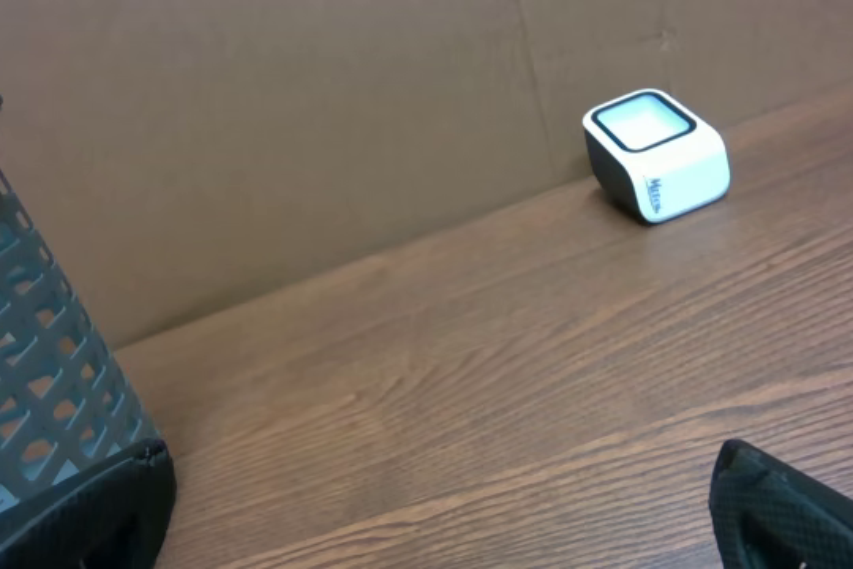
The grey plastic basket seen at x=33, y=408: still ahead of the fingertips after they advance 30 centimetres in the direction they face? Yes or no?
no
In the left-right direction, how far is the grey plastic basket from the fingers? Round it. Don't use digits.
left: twenty-one centimetres
